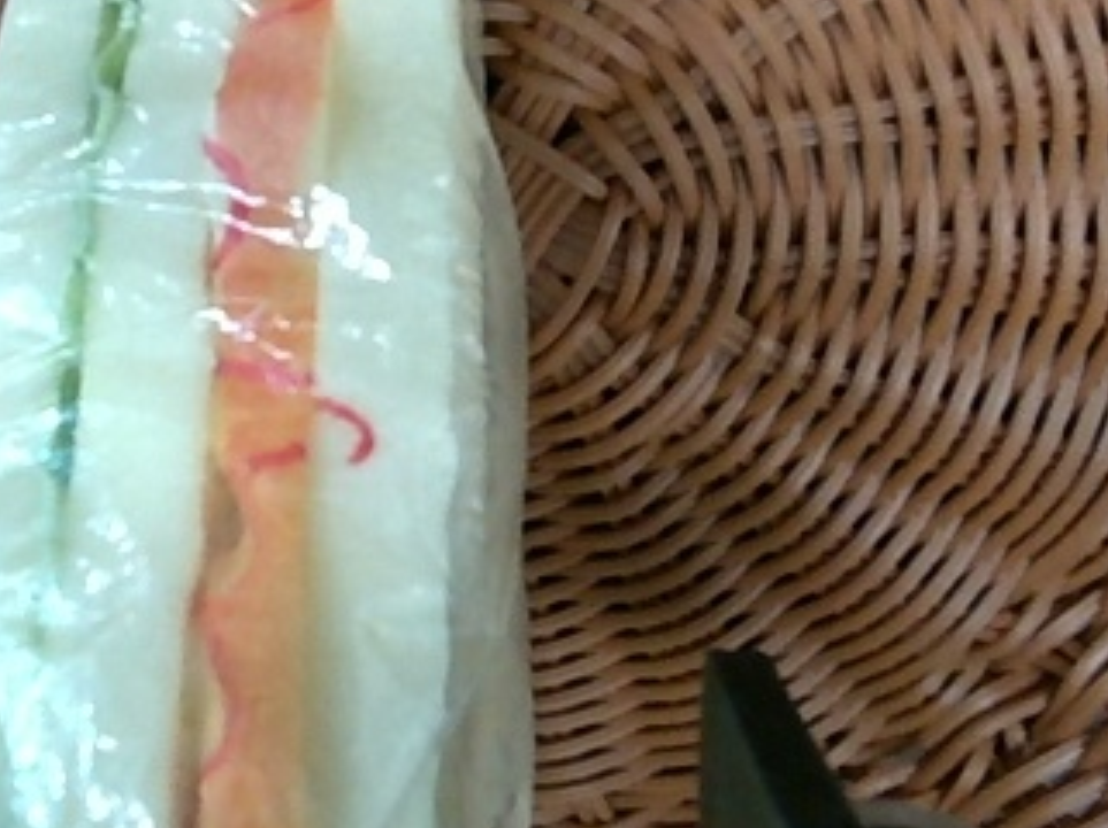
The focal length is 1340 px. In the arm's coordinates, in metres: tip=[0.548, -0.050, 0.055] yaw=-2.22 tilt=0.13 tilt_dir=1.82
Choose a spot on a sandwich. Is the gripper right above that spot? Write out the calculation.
Sandwich: pixel (239, 443)
Spot straight below the gripper: (379, 511)
Gap right in the image: about -0.001 m
Gap up in the image: about 0.049 m
Image right, in the arm's axes = (cos(yaw), sin(yaw)) = (cos(-2.22), sin(-2.22)) = (-0.605, -0.797)
Image up, in the arm's axes = (-sin(yaw), cos(yaw)) = (0.797, -0.605)
Move = gap right * image right + gap up * image up = -0.001 * (-0.605, -0.797) + 0.049 * (0.797, -0.605) = (0.040, -0.029) m
Goal = tip + move = (0.548, -0.050) + (0.040, -0.029) = (0.588, -0.079) m
Length of the move = sqrt(0.040^2 + (-0.029)^2) = 0.049 m
Lined up (within 0.02 m)? 0.049 >= 0.02, so no
